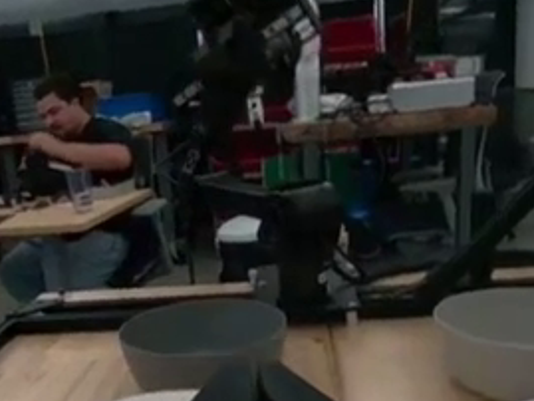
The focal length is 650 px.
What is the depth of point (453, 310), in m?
0.608
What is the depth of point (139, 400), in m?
0.464
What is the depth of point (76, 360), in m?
0.703
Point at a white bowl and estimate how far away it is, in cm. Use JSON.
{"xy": [521, 360], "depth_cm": 49.9}
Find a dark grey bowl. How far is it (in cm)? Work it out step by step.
Position in the image: (193, 336)
Opposite edges: (127, 361), (284, 319)
Apparent size = sqrt((284 - 127)^2 + (361 - 319)^2) = 163 px
Actual size ≈ 15.3 cm
Distance = focal length * actual size / apparent size = 650 * 15.3 / 163 = 61.0 cm
